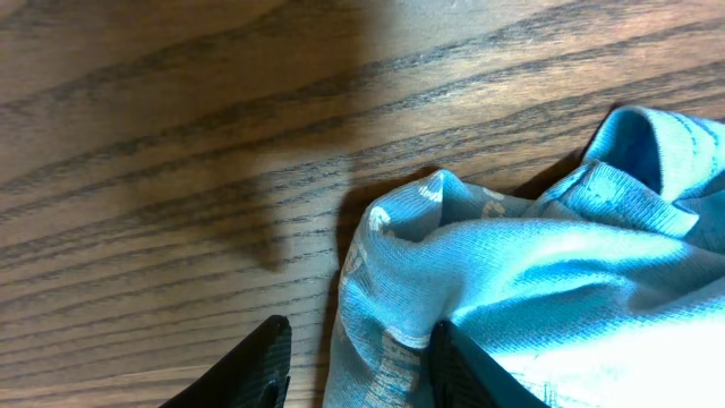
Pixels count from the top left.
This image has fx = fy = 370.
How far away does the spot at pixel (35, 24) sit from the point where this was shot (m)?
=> Approximately 0.074 meters.
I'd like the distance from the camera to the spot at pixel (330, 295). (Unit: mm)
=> Approximately 114 millimeters.
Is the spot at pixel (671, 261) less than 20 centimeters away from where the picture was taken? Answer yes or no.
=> Yes.
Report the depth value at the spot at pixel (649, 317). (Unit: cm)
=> Approximately 8.0 centimeters.
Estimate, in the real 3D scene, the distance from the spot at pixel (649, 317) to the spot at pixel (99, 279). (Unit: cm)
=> Approximately 14.1 centimeters.
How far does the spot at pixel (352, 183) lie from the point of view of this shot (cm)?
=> Approximately 9.7 centimeters.
